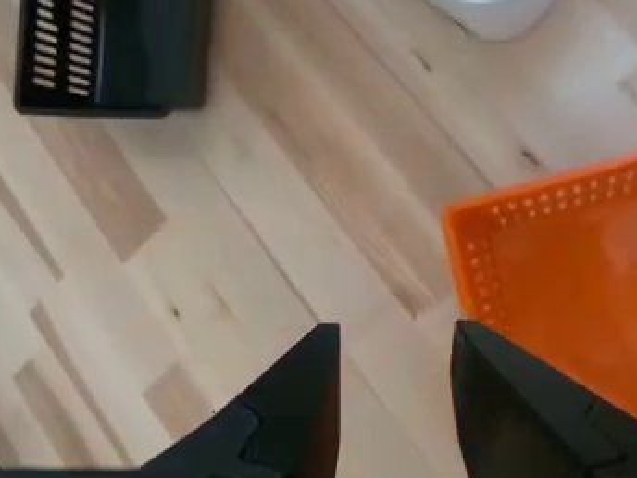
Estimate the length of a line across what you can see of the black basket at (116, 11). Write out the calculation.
Real size ~ 11.0 cm
Edges: (22, 5), (210, 17)
Size in the image = sqrt((210 - 22)**2 + (17 - 5)**2) = 188 px
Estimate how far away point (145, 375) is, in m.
0.399
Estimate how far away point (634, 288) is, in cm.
29.1
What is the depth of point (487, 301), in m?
0.284
